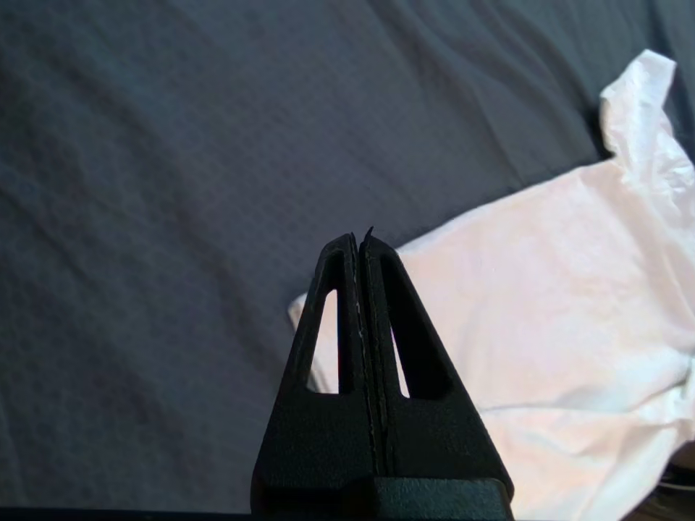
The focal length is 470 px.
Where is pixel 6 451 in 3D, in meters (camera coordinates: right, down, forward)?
(-0.131, 0.073, 0.169)

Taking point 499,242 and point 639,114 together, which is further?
point 639,114

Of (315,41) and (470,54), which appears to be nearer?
(315,41)

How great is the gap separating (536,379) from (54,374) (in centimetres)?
31.7

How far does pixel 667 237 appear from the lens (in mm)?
489

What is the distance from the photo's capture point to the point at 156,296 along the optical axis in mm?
192

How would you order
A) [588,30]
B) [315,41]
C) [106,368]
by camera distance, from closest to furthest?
[106,368] → [315,41] → [588,30]

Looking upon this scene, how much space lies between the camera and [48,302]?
0.570 feet

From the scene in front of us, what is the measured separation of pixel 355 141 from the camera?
26.6 cm

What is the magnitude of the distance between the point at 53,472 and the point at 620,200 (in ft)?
1.563

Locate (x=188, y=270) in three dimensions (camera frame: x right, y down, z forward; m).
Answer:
(-0.069, 0.005, 0.200)

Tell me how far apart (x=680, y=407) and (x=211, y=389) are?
19.22 inches

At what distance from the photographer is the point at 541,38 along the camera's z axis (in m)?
0.404

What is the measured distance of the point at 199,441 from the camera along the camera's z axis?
0.650 feet

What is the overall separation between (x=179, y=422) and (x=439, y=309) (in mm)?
168

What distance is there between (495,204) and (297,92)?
0.168 meters

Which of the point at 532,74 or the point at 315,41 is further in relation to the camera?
the point at 532,74

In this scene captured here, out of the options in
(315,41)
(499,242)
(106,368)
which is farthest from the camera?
(499,242)

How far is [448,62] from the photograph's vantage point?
0.329 metres

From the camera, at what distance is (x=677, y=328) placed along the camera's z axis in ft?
1.682

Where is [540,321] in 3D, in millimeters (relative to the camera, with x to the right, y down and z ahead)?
(146, 47, 367)

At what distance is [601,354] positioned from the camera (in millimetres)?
424

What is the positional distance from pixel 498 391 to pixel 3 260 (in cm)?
29.8
